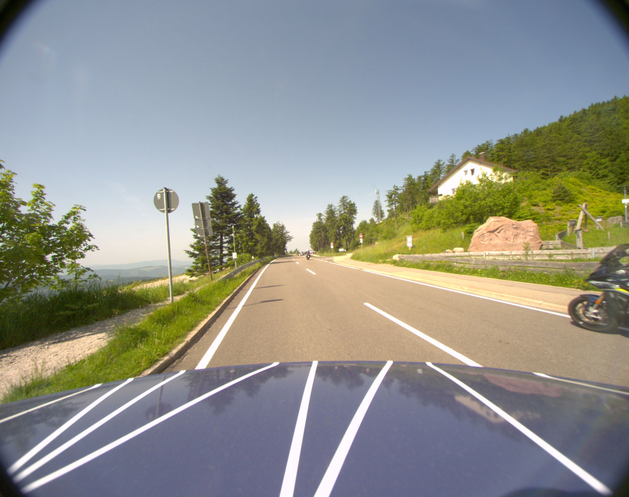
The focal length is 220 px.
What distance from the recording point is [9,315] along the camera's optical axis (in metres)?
4.64

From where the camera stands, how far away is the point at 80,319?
580 cm

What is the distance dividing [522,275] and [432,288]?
113 inches

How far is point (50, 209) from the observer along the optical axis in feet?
20.2

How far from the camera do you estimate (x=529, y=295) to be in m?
6.31

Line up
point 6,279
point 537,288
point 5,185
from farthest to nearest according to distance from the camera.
point 537,288
point 5,185
point 6,279

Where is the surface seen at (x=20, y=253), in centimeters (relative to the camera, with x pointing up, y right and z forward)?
(-6, -619, 463)

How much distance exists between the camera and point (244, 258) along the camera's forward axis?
110 feet

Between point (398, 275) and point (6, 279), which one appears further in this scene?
point (398, 275)

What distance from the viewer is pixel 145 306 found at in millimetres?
7763

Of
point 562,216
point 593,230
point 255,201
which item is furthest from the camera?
point 255,201

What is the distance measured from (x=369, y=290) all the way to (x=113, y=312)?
838 cm

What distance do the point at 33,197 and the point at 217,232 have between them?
21003 mm

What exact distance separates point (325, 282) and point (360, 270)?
220 inches

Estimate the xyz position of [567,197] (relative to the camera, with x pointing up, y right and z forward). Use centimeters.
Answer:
(602, 2844, 2491)

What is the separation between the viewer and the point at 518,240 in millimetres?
13853

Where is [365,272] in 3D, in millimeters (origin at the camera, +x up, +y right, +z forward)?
(-1399, 3271, 14537)

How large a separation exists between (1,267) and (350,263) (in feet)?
62.9

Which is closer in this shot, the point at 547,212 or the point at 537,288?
the point at 537,288

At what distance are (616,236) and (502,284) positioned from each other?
56.1 feet

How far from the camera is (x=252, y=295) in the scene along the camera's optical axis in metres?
8.53

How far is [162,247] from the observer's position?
204 inches

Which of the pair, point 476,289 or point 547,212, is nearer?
point 476,289
